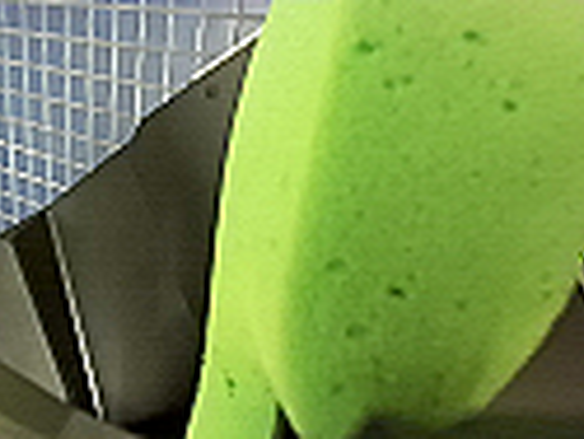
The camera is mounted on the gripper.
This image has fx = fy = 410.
the blue square-tiled floor located at 39,114 depth:
69.6cm
the point at 147,343 depth:
35.3cm
the point at 198,268 depth:
28.7cm
the point at 100,329 depth:
38.5cm
the point at 44,263 depth:
40.5cm
